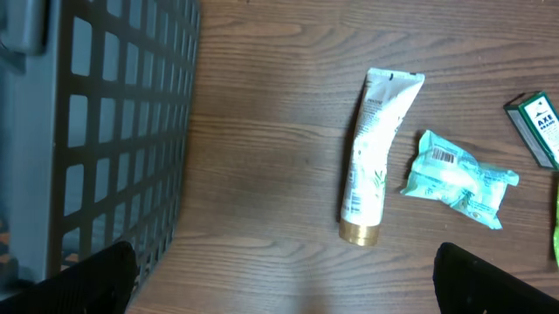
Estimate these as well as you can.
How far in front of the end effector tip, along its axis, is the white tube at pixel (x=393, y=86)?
243 mm

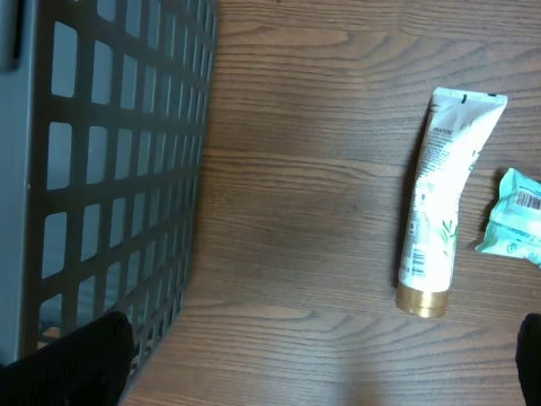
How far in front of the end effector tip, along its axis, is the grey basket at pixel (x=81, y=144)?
78 mm

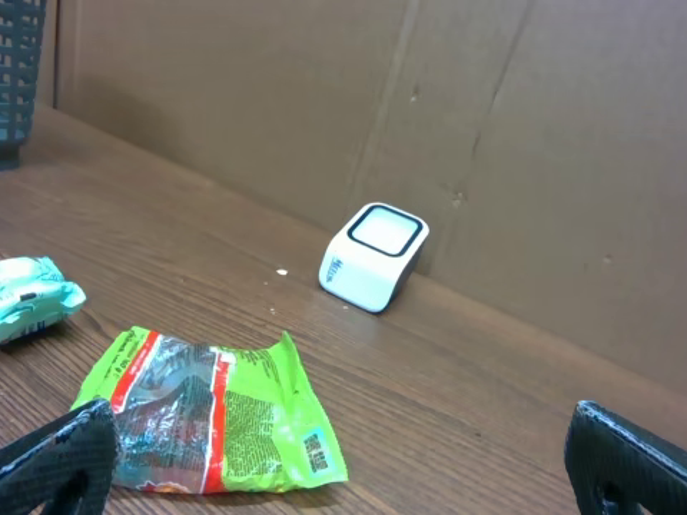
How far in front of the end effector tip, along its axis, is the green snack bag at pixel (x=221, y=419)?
149 mm

